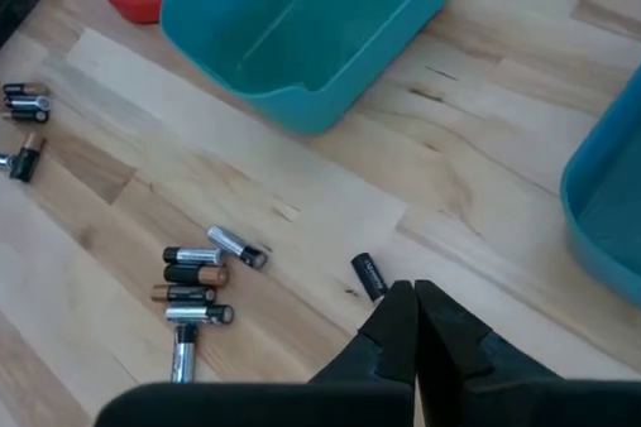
**Question:** Suppose the copper-topped battery at column 182, row 273 were carried across to the other side of the gripper. Would the gripper then be to the right of it, as the camera sees it?
**Answer:** No.

**Question:** Were the photo reflected across its horizontal midline, where would the copper-topped battery at column 182, row 273 end up, right or left?
**Answer:** Left.

